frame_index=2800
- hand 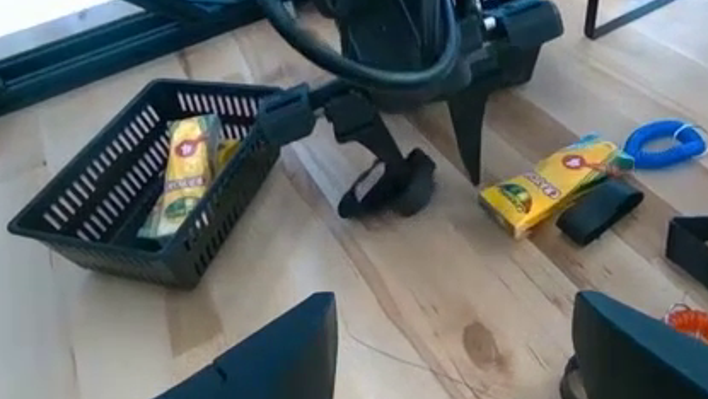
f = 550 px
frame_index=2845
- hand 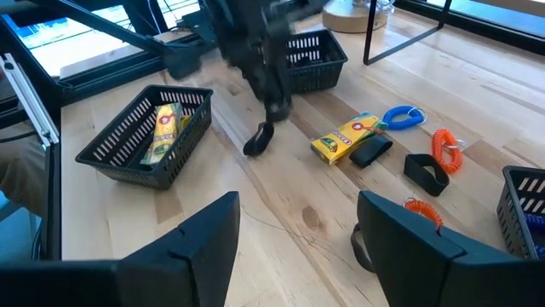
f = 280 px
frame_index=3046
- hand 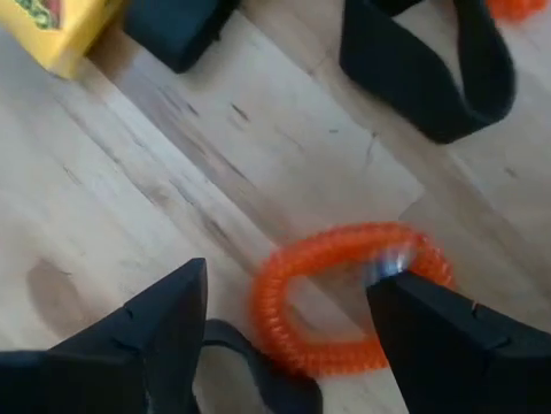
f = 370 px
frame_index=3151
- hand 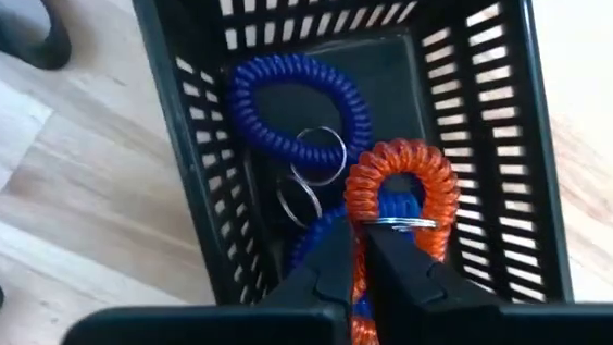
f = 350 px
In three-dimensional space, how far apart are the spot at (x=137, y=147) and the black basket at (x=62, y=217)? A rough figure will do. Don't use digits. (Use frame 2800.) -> Seventy-five millimetres
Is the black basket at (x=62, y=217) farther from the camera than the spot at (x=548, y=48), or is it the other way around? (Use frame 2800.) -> The spot at (x=548, y=48)
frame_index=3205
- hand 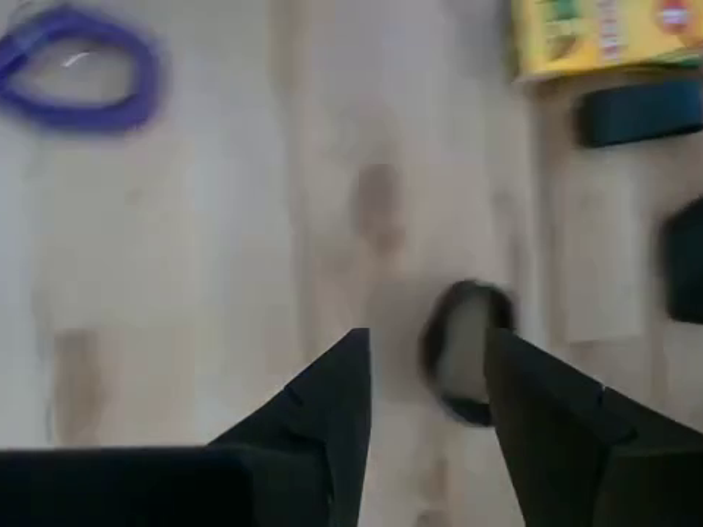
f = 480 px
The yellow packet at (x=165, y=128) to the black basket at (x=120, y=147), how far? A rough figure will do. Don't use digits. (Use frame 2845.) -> Sixty-nine millimetres
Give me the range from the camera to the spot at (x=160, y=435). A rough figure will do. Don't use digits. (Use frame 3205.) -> One hundred sixty-seven millimetres
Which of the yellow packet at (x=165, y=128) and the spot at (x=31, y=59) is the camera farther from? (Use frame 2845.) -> The spot at (x=31, y=59)
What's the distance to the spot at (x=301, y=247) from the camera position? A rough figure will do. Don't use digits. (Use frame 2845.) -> Two hundred seventy-four millimetres
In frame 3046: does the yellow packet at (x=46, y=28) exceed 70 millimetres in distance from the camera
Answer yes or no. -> Yes
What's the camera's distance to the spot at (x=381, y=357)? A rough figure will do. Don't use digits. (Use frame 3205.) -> One hundred seventy-five millimetres
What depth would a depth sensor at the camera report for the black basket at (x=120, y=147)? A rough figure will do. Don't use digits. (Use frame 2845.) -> Three hundred sixty-seven millimetres
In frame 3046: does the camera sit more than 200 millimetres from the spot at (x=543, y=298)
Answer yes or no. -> No
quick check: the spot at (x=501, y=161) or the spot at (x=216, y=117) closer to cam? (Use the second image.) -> The spot at (x=501, y=161)
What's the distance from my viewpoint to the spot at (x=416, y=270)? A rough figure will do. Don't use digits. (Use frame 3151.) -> Sixty-nine millimetres
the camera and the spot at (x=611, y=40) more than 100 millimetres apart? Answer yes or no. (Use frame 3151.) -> Yes
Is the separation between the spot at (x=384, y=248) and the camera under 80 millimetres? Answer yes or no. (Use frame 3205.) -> No
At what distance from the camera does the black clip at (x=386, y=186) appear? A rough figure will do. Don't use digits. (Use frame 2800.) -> Three hundred sixty-three millimetres
